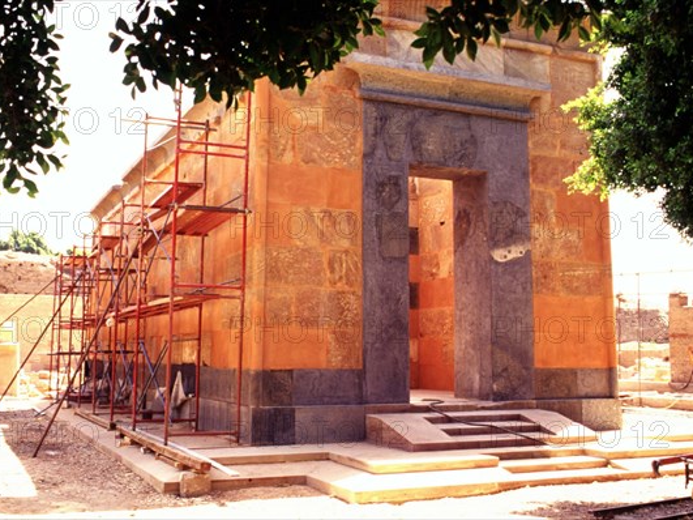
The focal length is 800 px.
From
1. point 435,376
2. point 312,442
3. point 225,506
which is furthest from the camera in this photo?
point 435,376

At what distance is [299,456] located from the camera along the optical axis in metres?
9.89

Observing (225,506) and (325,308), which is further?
(325,308)

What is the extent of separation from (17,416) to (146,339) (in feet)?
9.89

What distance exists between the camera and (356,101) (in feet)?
38.1

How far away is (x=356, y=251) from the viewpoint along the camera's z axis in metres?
11.3

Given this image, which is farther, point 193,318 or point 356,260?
point 193,318

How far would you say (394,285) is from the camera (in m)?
11.5

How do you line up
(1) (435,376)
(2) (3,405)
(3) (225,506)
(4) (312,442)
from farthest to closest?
(2) (3,405), (1) (435,376), (4) (312,442), (3) (225,506)

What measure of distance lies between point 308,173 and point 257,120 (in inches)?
39.2

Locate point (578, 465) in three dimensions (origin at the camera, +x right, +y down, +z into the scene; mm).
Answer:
(2941, 2603, 10093)

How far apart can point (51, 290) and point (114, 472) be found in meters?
28.7

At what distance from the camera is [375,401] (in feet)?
36.5

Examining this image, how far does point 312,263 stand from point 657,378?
21.7m

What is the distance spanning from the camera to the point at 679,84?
7714 mm

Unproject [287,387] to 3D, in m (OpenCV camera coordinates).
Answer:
(-0.78, 1.70, 10.68)

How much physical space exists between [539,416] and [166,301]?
18.5 ft

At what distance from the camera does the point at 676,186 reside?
790 cm

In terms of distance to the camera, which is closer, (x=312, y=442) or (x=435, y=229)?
(x=312, y=442)

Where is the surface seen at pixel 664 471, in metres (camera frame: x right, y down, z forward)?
(4.09, 2.71, 10.23)

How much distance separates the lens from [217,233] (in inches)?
499

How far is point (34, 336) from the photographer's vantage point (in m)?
30.9

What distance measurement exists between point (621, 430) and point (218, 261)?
6.83 meters
